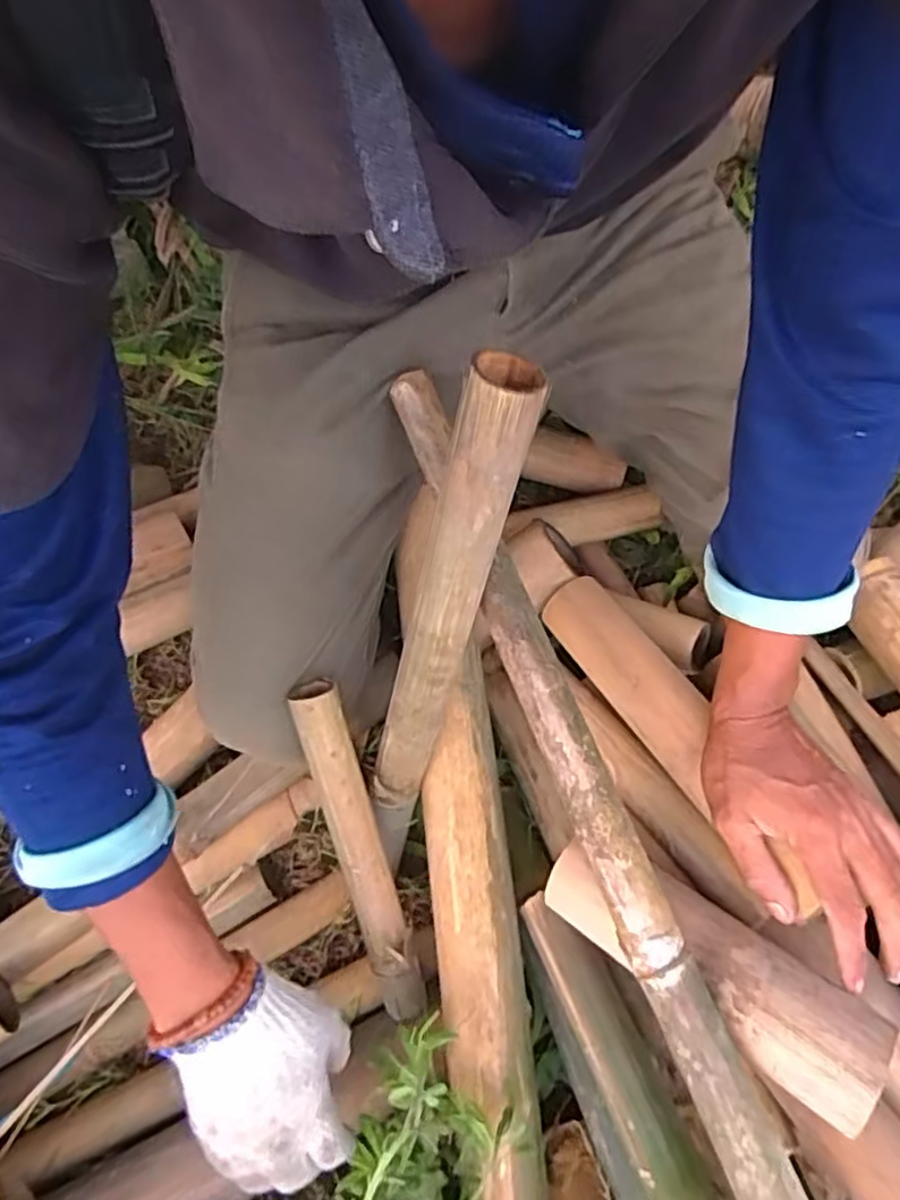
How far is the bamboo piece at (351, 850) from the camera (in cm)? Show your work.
Opposite edges: (308, 685), (411, 1018)
True size ≈ 26.8 cm
Size in pixels = sqrt((411 - 308)^2 + (1018 - 685)^2) = 349 px
Focal length ≈ 720 px
Depth = focal length * true size / size in pixels = 720 * 26.8 / 349 = 55.3 cm
